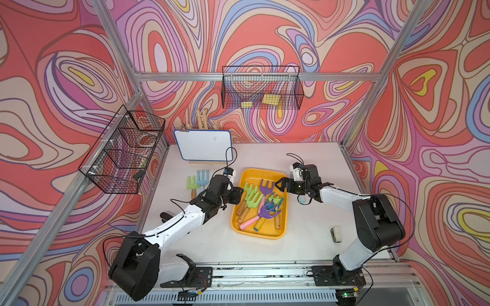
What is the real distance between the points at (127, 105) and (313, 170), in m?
0.881
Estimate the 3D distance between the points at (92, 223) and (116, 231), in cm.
15.8
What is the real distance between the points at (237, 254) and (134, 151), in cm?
70.5
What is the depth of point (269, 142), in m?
1.263
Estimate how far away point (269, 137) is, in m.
1.236
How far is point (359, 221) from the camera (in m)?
0.495
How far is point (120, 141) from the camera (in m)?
0.783
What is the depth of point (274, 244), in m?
0.830
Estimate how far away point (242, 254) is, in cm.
81.4
